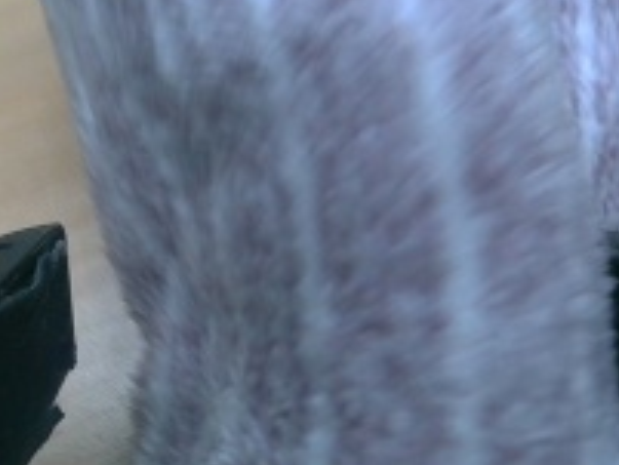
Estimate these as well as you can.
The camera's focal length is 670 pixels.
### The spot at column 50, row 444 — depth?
0.112 meters

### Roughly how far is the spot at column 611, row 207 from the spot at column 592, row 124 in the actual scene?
0.013 meters

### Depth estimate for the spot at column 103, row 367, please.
0.117 meters

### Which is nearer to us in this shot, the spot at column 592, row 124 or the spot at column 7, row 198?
The spot at column 592, row 124

